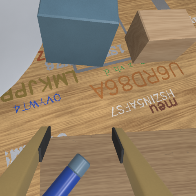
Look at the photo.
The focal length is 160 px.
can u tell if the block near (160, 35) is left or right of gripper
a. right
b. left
a
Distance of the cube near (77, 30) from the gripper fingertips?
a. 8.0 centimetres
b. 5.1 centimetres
a
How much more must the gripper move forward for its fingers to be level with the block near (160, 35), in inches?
1.2 inches
